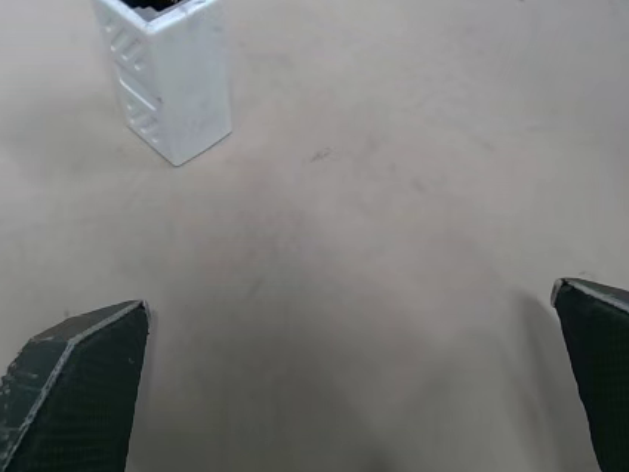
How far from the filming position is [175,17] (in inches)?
4.15

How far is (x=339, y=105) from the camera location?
5.54 inches

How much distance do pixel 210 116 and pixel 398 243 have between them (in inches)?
1.86

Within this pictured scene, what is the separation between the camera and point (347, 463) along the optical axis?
0.090 m

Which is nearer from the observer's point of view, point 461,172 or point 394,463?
point 394,463

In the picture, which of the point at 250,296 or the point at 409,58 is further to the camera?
the point at 409,58

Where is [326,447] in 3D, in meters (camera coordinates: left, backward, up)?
(-0.002, -0.092, -0.034)

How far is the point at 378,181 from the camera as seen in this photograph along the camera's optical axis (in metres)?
0.127

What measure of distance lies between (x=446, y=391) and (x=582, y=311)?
0.084 feet

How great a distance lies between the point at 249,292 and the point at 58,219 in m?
0.043

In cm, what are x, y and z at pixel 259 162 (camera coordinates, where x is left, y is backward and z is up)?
(1.2, -13.0, 1.6)

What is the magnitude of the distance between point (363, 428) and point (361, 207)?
0.047 m

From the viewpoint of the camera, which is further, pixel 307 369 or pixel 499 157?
pixel 499 157

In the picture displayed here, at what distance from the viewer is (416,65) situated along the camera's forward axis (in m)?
0.150

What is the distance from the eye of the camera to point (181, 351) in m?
0.102

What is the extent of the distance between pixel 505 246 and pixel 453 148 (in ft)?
0.091

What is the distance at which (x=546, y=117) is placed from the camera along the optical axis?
0.140 metres

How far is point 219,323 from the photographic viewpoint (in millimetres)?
106

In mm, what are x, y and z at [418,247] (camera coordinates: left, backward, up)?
(-20, -116, -2)

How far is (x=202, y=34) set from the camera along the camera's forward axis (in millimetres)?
111

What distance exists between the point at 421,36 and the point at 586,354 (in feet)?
0.331
